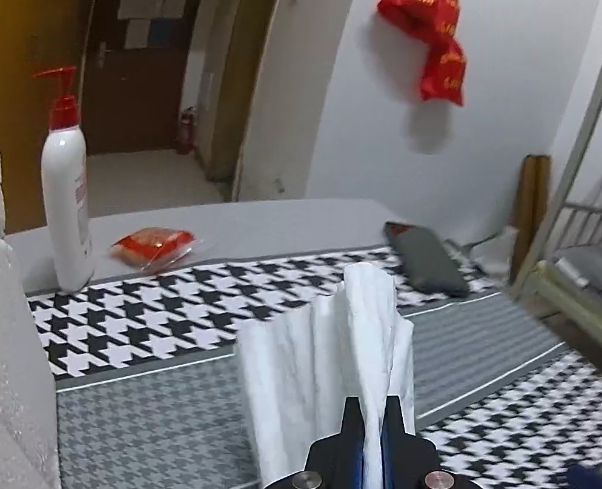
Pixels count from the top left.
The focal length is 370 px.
<question>Give me the range from the camera to the white pleated cloth near (332, 350).
A) 0.3 feet
B) 0.5 feet</question>
<answer>B</answer>
<question>How far does the camera sit from the point at (171, 139)?
A) 21.2 feet
B) 11.9 feet</question>
<answer>B</answer>
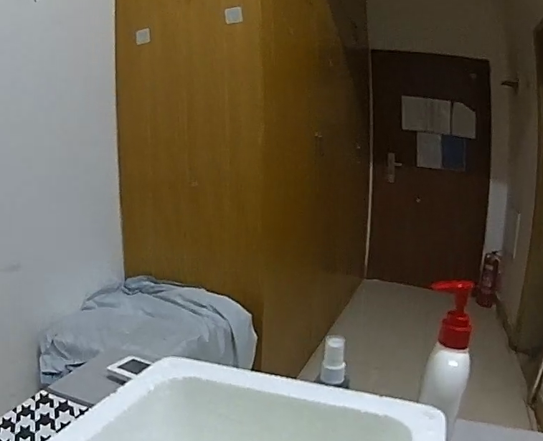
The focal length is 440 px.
<question>Give me the range from the camera to the red-capped pump bottle near (445, 361).
A) 4.6 feet
B) 2.2 feet
C) 1.1 feet</question>
<answer>C</answer>
<question>How far does the camera sit from the white foam box near (409, 415)?
A) 1.4 feet
B) 0.7 feet
C) 0.3 feet
D) 3.0 feet</question>
<answer>B</answer>
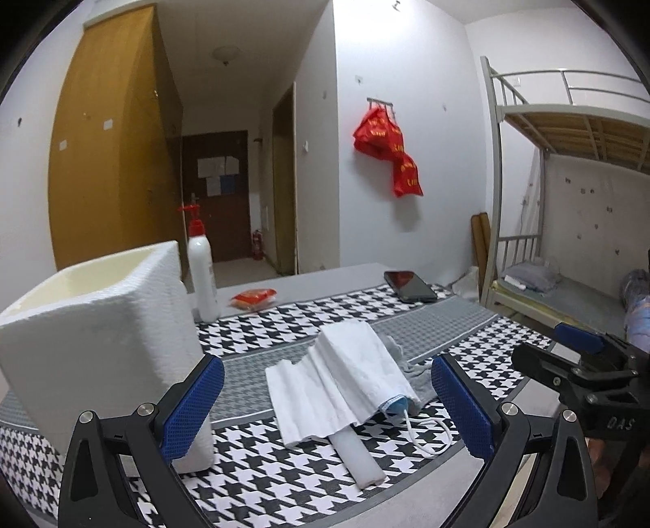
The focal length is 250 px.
<question>Give me the range from the camera to the red packet near (254, 299).
A) 5.4 feet
B) 2.2 feet
C) 1.5 feet
D) 3.5 feet</question>
<answer>C</answer>
<question>How far does the camera sit from the white foam strip near (361, 458)?
A) 0.5 feet
B) 0.9 feet</question>
<answer>A</answer>
